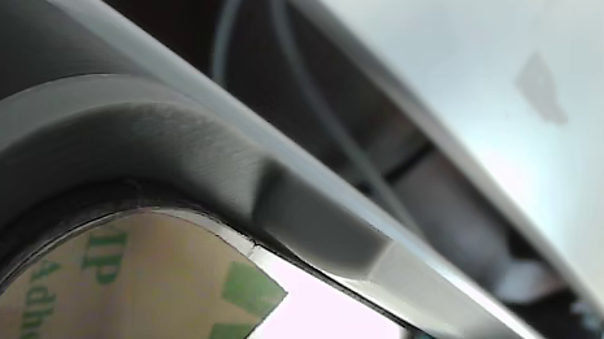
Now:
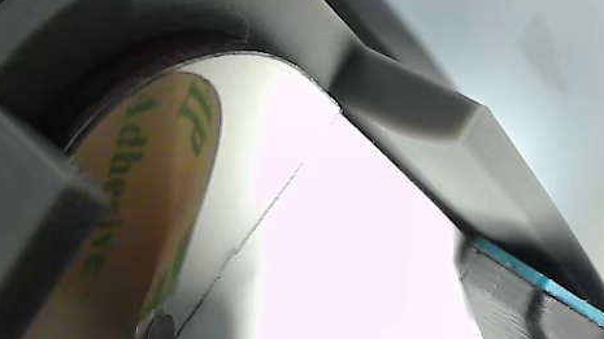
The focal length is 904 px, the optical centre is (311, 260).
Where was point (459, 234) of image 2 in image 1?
[402, 329]
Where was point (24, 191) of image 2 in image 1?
out of view
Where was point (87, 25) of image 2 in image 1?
out of view
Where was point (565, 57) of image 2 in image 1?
[564, 94]
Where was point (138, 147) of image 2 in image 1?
[48, 304]
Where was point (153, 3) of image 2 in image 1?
[57, 161]
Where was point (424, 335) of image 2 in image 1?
out of view
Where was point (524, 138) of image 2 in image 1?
[522, 176]
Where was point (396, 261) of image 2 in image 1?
out of view
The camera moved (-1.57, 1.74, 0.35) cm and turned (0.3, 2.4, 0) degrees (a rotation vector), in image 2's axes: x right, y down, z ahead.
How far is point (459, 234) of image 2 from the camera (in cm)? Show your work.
In image 1: (402, 329)
Lens distortion: small
With the camera's turn undone = (402, 329) rotated by (-0.3, -2.4, 0) degrees = (364, 334)
Disparity in y = 334 − 234 = 100 px
Pixels from centre = 334 − 260 = 74 px
Depth = (focal length × move down − pixels from centre × move ahead) ÷ disparity = (904 × 1.74 − 74 × 0.35) ÷ 100 = (1572.96 − 25.9) ÷ 100 = 1547.06 ÷ 100 = 15.5 cm
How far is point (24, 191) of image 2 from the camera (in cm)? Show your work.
In image 1: out of view, so can't triangulate
Depth by eye ≈ 7.4 cm
